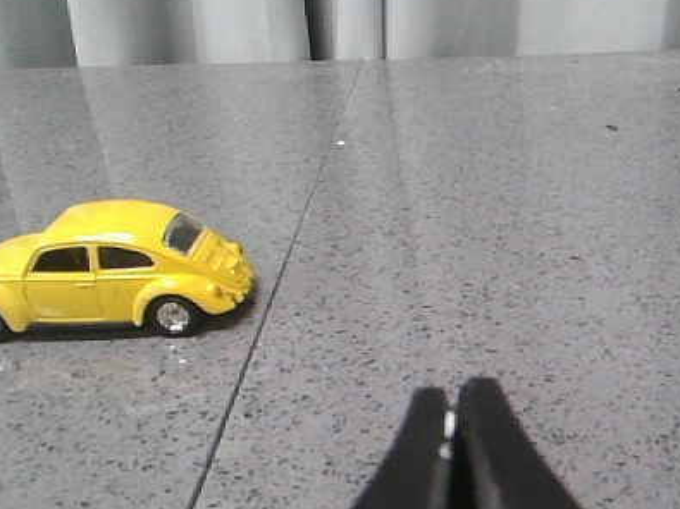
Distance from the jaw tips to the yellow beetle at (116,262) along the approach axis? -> Approximately 181 millimeters.
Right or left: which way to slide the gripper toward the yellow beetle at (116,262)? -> Easy: left.
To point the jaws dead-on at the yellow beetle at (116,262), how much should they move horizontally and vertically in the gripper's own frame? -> It's 123 millimeters to the left and 52 millimeters down in the gripper's frame.
